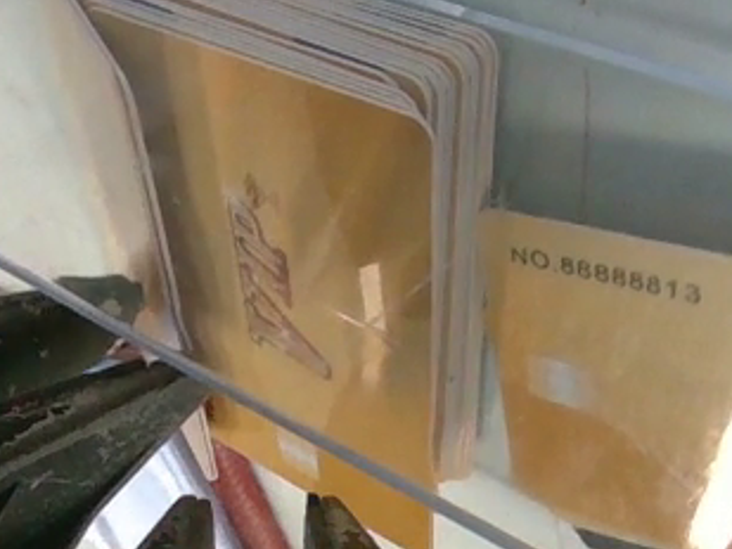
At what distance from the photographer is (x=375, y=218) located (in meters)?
0.133

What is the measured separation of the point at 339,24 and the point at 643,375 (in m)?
0.059

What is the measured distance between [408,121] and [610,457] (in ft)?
0.197

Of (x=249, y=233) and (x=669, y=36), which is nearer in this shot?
(x=669, y=36)

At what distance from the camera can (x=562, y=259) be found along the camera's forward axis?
5.22 inches

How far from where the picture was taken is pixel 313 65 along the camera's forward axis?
0.124 m

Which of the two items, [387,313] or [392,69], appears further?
[387,313]

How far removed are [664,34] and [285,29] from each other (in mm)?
43

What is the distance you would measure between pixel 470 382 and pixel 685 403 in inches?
1.21

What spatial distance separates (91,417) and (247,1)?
6.1cm

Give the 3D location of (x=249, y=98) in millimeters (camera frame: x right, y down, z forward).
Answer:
(-15, -22, 131)

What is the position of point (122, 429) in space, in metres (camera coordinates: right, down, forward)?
(-0.037, 0.023, 0.149)

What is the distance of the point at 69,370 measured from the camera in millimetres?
151

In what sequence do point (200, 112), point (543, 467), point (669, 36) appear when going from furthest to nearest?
point (543, 467), point (200, 112), point (669, 36)

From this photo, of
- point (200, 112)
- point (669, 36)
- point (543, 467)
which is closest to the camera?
point (669, 36)

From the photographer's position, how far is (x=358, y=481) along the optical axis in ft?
0.573

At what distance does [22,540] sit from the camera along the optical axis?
13.7cm

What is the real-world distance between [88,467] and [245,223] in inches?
1.68

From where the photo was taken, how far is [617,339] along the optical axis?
0.135m

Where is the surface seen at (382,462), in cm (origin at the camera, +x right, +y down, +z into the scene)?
(0.2, 3.1, 16.4)

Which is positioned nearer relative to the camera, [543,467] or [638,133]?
[638,133]

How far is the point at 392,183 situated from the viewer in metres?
0.128

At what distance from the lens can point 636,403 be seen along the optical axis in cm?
14.0
